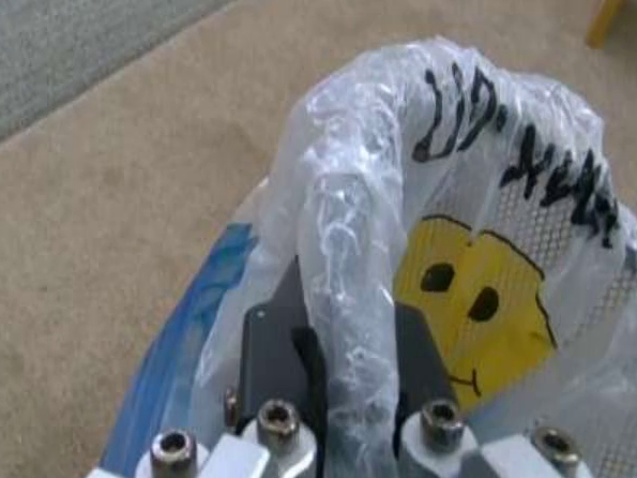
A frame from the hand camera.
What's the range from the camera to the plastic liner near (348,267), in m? 0.107 m
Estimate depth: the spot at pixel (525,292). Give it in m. 0.223 m
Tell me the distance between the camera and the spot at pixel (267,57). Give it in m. 0.813 m
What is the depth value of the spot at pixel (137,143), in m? 0.623 m
